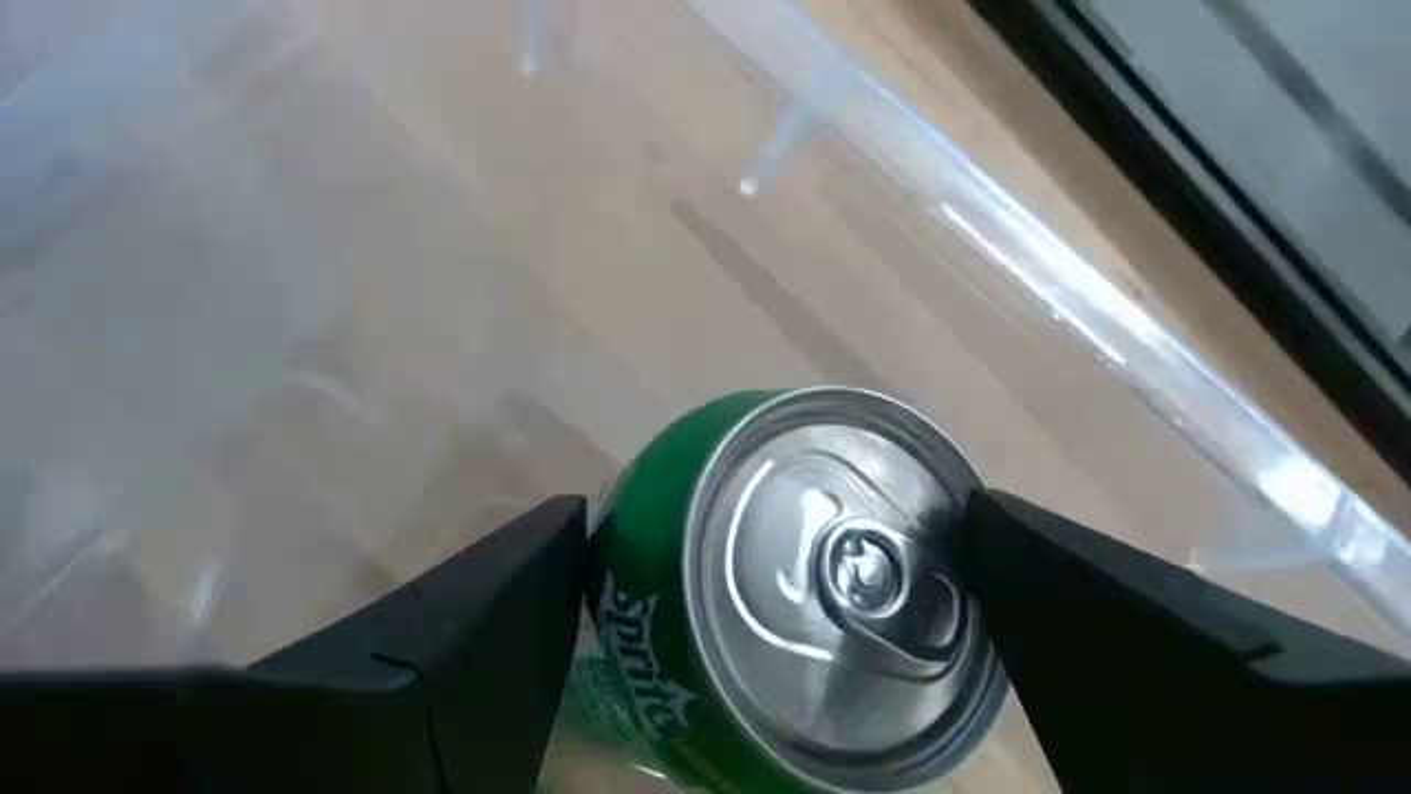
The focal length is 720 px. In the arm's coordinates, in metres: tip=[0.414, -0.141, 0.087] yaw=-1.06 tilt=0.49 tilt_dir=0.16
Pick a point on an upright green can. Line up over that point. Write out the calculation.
Upright green can: pixel (785, 585)
Where the gripper would land: (787, 521)
Offset right in the image ≈ -0.004 m
Offset up in the image ≈ -0.008 m
Image right, in the arm's axes = (cos(yaw), sin(yaw)) = (cos(-1.06), sin(-1.06)) = (0.489, -0.872)
Image up, in the arm's axes = (-sin(yaw), cos(yaw)) = (0.872, 0.489)
Move = offset right × image right + offset up × image up = -0.004 × (0.489, -0.872) + (-0.008) × (0.872, 0.489) = (-0.009, 0.000) m
Goal = tip + move = (0.414, -0.141) + (-0.009, 0.000) = (0.405, -0.141) m
Distance to move = √((-0.009)² + 0.000²) = 0.009 m
Lined up before the move (within 0.02 m)? 0.009 < 0.02, so yes
